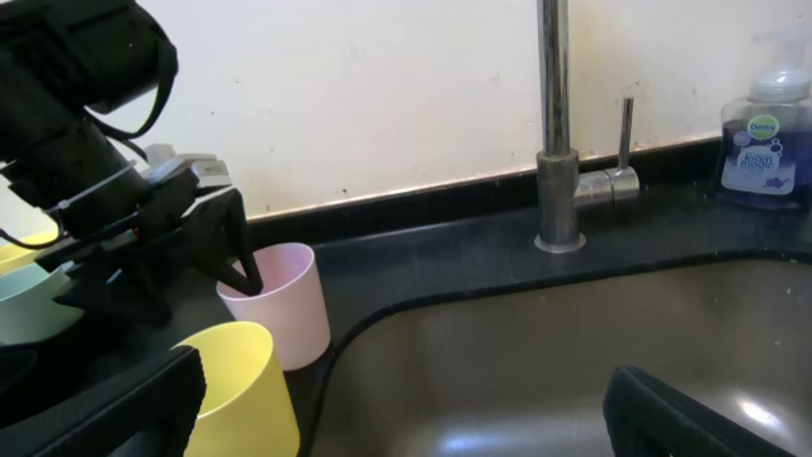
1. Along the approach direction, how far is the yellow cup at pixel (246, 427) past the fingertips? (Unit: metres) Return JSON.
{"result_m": 0.065}
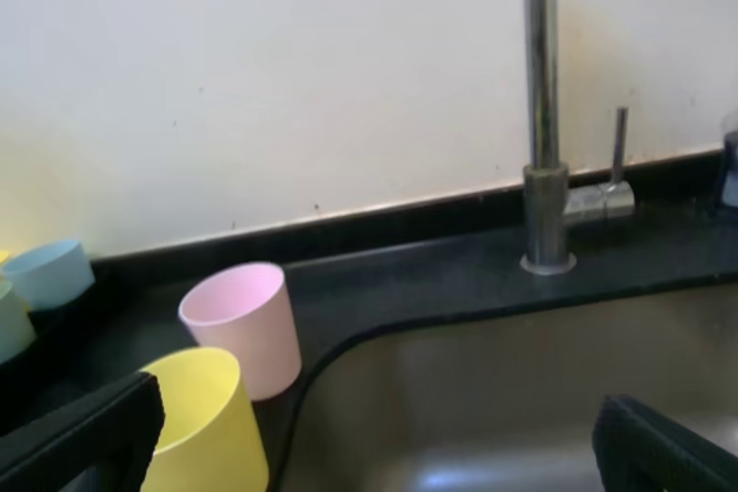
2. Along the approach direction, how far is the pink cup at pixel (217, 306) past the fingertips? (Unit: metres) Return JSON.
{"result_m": 0.200}
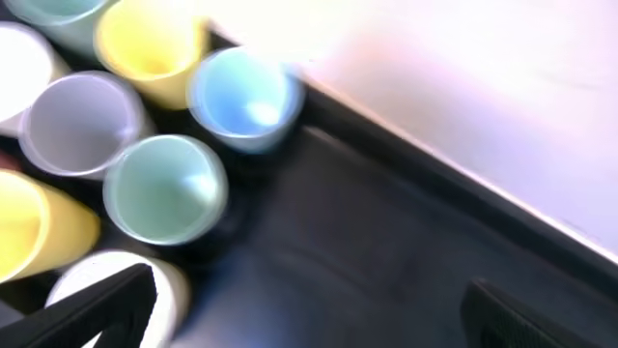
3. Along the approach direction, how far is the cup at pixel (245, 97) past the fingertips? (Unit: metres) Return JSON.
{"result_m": 0.185}
